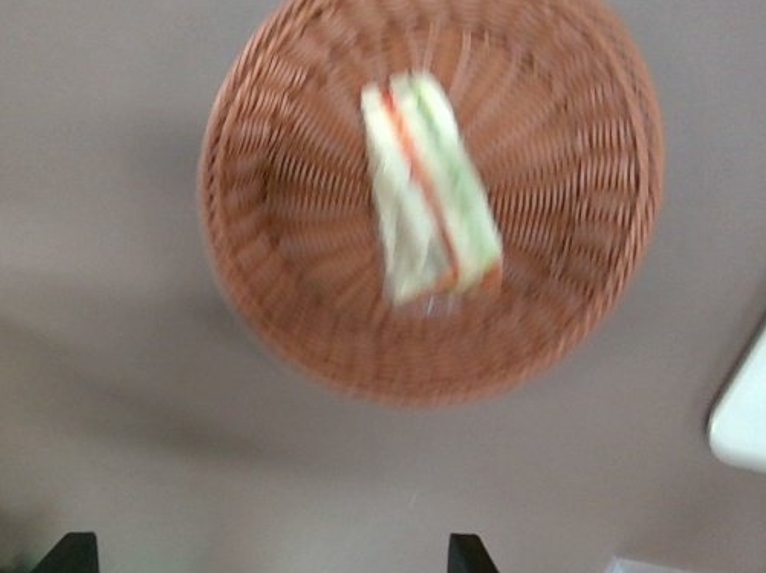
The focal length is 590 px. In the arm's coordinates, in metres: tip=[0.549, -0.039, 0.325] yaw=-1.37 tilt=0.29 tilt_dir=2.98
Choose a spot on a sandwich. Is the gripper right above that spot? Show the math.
Sandwich: at (430, 188)
Where the gripper would land: (345, 247)
Offset right in the image ≈ 0.053 m
Offset up in the image ≈ 0.059 m
Image right, in the arm's axes = (cos(yaw), sin(yaw)) = (cos(-1.37), sin(-1.37)) = (0.199, -0.980)
Image up, in the arm's axes = (-sin(yaw), cos(yaw)) = (0.980, 0.199)
Move = offset right × image right + offset up × image up = 0.053 × (0.199, -0.980) + 0.059 × (0.980, 0.199) = (0.068, -0.040) m
New position = tip + move = (0.549, -0.039) + (0.068, -0.040) = (0.617, -0.079) m
Distance to move = √(0.068² + (-0.040)²) = 0.079 m
Lined up (within 0.02 m)? 0.079 ≥ 0.02, so no
